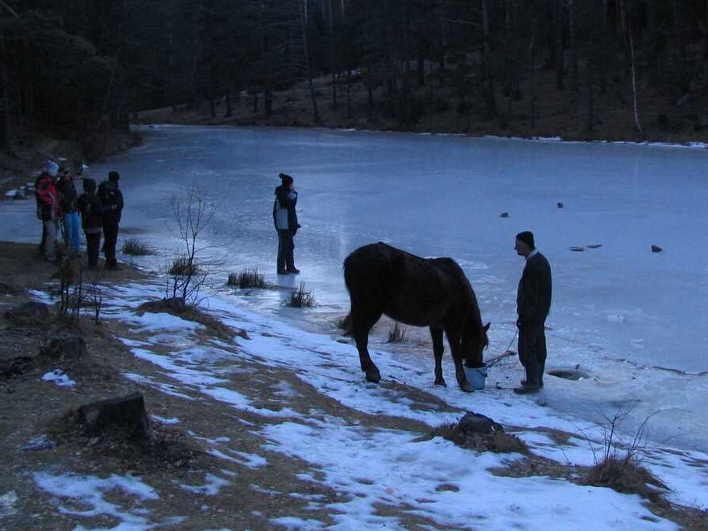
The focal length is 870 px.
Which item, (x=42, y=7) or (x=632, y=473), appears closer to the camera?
(x=632, y=473)

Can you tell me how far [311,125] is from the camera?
69.4 meters

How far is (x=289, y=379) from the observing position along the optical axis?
25.2ft

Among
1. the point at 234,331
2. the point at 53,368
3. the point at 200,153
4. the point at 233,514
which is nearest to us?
the point at 233,514

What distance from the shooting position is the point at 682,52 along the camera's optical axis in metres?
44.6

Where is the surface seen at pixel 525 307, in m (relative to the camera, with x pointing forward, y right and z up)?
(8.11, 1.61, -0.40)

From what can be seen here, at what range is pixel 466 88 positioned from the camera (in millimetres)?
55179

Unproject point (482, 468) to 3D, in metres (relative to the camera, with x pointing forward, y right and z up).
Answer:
(5.41, 0.80, -1.27)

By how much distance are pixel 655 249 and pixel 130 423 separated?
36.3 ft

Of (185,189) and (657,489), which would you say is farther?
(185,189)

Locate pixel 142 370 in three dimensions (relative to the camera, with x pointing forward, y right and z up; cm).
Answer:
(704, -169, -84)

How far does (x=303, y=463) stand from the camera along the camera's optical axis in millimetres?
5363

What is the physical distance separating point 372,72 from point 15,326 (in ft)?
202

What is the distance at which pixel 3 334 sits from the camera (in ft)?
22.5

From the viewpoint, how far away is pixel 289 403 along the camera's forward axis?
268 inches

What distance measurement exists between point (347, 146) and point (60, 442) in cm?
4096

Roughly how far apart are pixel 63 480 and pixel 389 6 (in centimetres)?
6364

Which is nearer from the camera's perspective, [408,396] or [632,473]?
[632,473]

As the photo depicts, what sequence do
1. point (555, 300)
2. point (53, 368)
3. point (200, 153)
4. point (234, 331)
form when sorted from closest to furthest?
point (53, 368) → point (234, 331) → point (555, 300) → point (200, 153)

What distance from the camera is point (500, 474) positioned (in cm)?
531

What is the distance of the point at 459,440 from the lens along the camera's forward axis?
5783mm

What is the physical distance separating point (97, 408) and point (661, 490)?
10.9 feet

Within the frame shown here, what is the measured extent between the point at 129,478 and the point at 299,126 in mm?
66915
